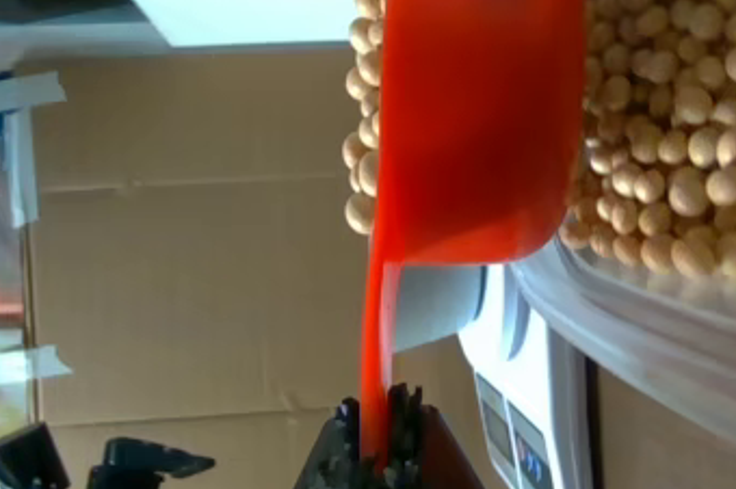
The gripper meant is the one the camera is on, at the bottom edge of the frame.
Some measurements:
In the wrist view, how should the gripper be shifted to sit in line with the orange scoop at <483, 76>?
1.7 centimetres to the right, then 4.7 centimetres up

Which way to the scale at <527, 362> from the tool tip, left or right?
Right

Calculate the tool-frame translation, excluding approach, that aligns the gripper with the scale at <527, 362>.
7.5 centimetres to the right, then 12.9 centimetres down

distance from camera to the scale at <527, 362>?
About 32.7 centimetres

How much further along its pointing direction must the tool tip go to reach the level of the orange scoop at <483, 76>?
About 2.6 centimetres

